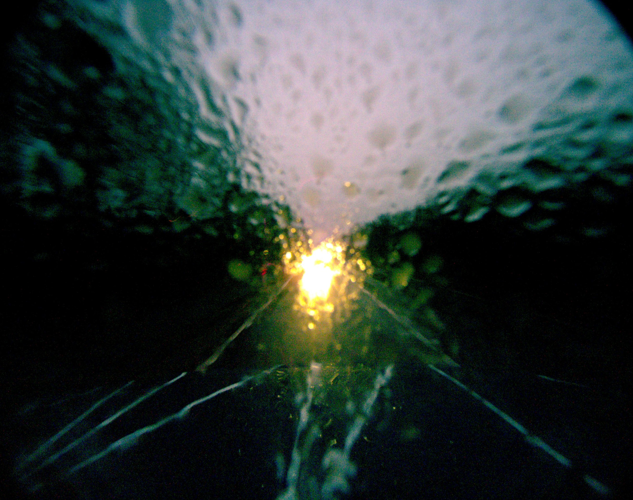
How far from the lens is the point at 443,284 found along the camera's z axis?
10259mm

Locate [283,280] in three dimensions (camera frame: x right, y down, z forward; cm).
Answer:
(-210, 170, 1363)

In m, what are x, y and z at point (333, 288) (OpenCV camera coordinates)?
(0.69, 1.58, 9.63)

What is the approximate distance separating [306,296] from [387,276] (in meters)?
7.12

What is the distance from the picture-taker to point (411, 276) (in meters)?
14.1

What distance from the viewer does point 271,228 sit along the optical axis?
47.8 metres

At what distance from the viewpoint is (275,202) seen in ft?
174

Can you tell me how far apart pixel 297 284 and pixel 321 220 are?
8879mm

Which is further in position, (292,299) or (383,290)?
(383,290)

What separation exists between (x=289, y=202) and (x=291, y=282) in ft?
184

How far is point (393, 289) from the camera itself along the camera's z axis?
9.34m

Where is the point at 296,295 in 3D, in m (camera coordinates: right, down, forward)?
(-0.81, 1.66, 8.55)

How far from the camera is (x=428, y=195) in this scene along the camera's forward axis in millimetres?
27631

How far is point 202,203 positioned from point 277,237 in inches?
1438

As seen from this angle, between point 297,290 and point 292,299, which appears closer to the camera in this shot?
point 292,299

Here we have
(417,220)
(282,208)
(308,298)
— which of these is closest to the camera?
(308,298)

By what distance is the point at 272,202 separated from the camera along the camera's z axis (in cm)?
5272

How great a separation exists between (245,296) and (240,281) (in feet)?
18.8

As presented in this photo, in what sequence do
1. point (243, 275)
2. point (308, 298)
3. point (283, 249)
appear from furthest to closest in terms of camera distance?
point (283, 249)
point (243, 275)
point (308, 298)

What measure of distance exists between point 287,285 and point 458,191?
74.9 ft

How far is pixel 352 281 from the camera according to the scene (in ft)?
39.0

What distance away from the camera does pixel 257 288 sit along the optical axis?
10.9 metres

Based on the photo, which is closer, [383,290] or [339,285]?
[383,290]
